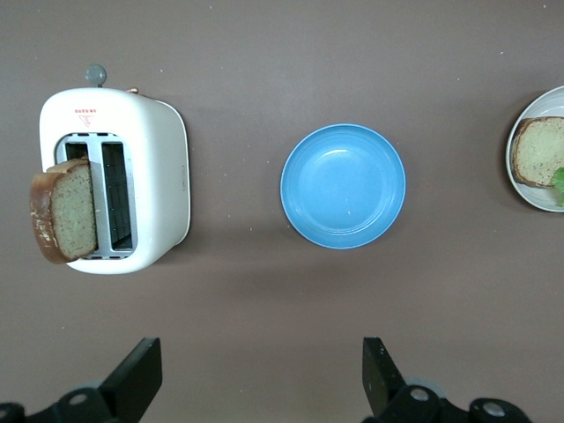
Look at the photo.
the spot at pixel 68,277 range from camera: 22.8 inches.
the spot at pixel 528,157 depth (from camera): 21.0 inches.
measured distance the spot at pixel 337,216 to the spot at pixel 72,214: 14.6 inches.
more distant of the spot at pixel 337,216 / the spot at pixel 383,392: The spot at pixel 337,216.
less depth (the spot at pixel 83,175 vs the spot at pixel 429,135): The spot at pixel 83,175.
the spot at pixel 528,157 ↔ the spot at pixel 429,135 distance: 6.1 inches.
the spot at pixel 72,214 distance to camera: 14.3 inches.
